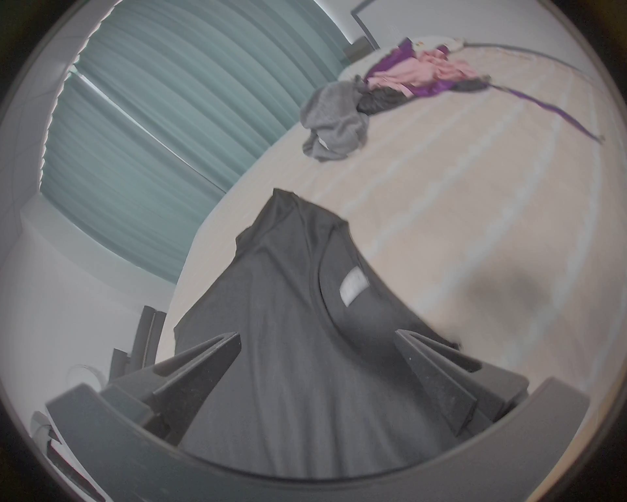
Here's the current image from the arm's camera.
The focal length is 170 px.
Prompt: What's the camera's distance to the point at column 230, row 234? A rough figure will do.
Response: 51 centimeters.

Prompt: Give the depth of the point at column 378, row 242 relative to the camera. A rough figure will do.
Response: 17 centimeters.

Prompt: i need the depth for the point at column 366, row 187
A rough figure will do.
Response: 23 centimeters.

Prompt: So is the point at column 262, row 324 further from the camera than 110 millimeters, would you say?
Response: Yes.

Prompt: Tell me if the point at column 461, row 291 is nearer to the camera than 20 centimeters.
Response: Yes.

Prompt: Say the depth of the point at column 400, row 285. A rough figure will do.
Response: 14 centimeters.

